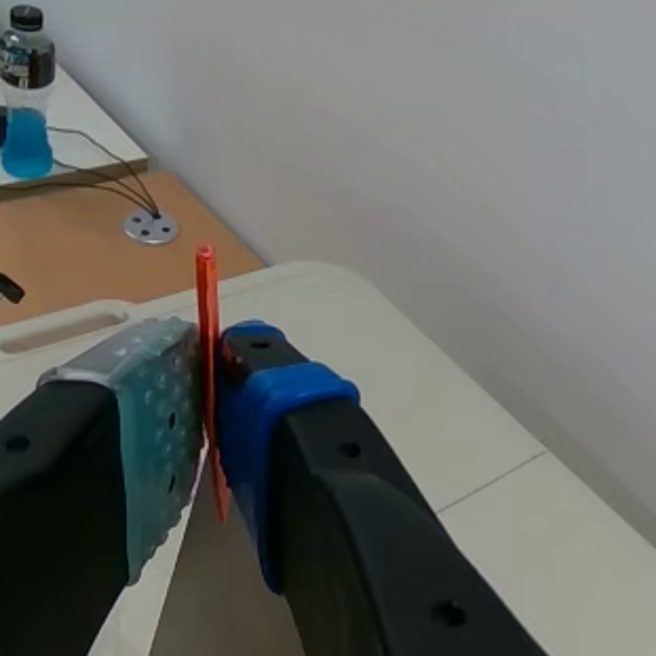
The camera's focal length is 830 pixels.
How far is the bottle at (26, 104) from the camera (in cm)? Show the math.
Physical size ≈ 22.6 cm
Edge pixels: (26, 7), (26, 178)
Size in the image = 178 − 7 = 171 px
Distance = focal length × physical size ÷ size in the image = 830 × 22.6 ÷ 171 = 109.7 cm
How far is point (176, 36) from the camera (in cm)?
111.6
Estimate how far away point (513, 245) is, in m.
0.772
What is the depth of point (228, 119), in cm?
107.1
